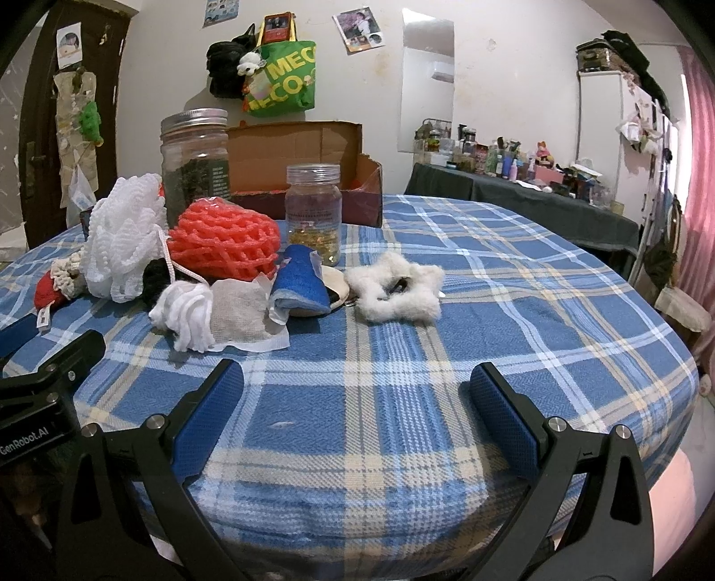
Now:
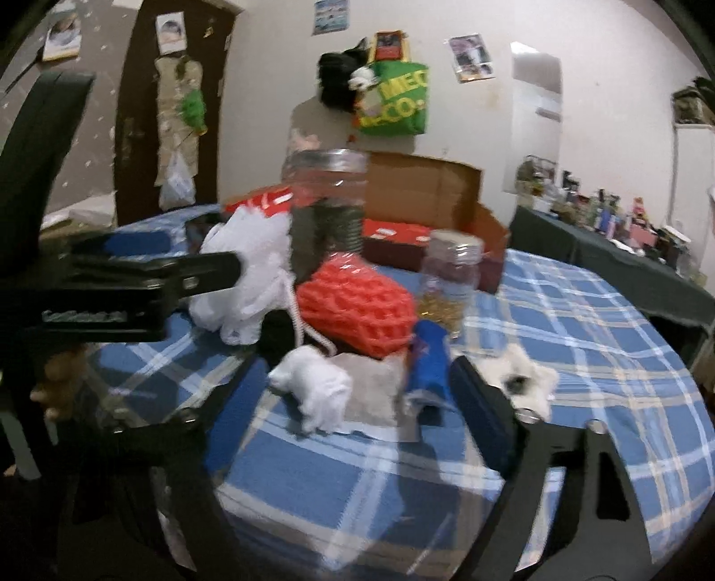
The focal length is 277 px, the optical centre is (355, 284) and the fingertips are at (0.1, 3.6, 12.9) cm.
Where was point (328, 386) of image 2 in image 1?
[187, 299]
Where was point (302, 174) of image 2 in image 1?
[167, 135]
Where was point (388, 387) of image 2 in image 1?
[256, 303]
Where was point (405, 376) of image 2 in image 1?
[274, 291]
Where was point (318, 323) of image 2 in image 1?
[189, 261]
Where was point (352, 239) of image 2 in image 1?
[218, 185]
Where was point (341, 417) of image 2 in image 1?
[208, 332]
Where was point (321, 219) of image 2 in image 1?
[187, 172]
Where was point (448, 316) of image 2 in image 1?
[321, 241]
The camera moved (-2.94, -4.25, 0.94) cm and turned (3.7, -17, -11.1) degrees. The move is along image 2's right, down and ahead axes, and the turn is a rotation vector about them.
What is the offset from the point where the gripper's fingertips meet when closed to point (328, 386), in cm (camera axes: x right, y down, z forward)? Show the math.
Same point in image 1: (187, 299)
Lens distortion: too large to triangulate
Estimated depth ≈ 11.7 cm
Right of the camera ≈ -1.2 cm
Down from the camera ≈ 4.5 cm
From the fingertips = (right, down, depth) − fingertips = (-1.2, 4.5, 11.7) − (0.1, 3.6, 12.9) = (-1.3, 0.9, -1.2) cm
Between the fingers? yes
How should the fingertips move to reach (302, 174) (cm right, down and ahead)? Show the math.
Same point in image 1: (167, 135)
Lens distortion: too large to triangulate
Estimated depth ≈ 17.5 cm
Right of the camera ≈ -3.6 cm
Down from the camera ≈ -7.5 cm
From the fingertips = (right, down, depth) − fingertips = (-3.6, -7.5, 17.5) − (0.1, 3.6, 12.9) = (-3.7, -11.1, 4.6) cm
Between the fingers? no
